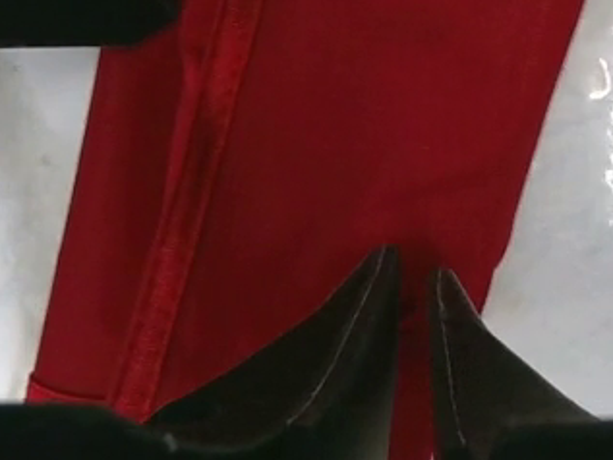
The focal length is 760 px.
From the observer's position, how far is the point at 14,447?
0.04 m

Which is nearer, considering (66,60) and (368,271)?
(368,271)

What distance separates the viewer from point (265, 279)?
163 millimetres

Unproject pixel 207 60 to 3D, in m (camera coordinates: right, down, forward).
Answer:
(-0.019, -0.032, 0.149)

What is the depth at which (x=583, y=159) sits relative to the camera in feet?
0.51

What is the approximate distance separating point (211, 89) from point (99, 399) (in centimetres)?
7.4

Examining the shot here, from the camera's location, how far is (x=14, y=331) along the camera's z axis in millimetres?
188

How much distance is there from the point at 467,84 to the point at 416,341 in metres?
0.06

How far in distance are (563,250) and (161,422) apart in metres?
0.11

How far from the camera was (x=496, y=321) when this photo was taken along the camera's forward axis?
170 millimetres

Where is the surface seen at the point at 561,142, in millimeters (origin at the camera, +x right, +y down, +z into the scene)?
(54, -19, 156)

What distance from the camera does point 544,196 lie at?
0.524 ft

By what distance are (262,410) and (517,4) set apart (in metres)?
0.10

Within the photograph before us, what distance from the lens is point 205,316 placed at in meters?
0.17

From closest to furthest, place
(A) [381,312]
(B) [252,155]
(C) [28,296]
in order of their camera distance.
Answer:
(A) [381,312], (B) [252,155], (C) [28,296]

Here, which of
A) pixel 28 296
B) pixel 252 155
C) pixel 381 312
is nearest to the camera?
pixel 381 312

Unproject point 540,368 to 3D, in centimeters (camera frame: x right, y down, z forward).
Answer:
(5.4, 3.2, 17.2)

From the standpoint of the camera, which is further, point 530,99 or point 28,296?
point 28,296

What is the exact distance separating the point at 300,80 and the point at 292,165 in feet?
0.06

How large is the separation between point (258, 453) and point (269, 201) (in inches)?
4.03

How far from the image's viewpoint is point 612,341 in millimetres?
167

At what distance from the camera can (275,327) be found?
166mm

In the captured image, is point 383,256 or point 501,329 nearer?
point 383,256
